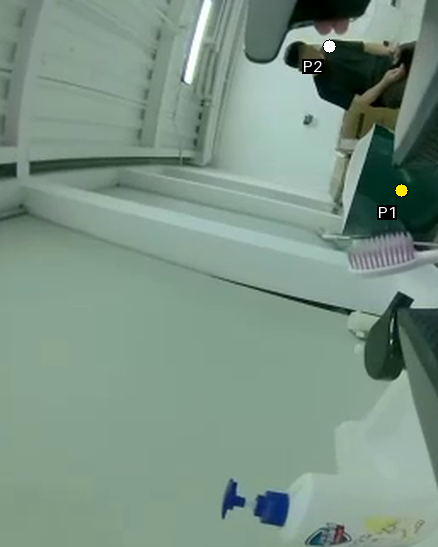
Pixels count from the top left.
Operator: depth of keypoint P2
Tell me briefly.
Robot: From the viewpoint of this photo, keypoint P2 is 1152 millimetres away.
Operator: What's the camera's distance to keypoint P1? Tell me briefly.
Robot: In camera coordinates, keypoint P1 has a depth of 1069 millimetres.
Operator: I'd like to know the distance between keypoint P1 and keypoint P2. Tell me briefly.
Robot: From keypoint P1 to keypoint P2 it is 1074 millimetres.
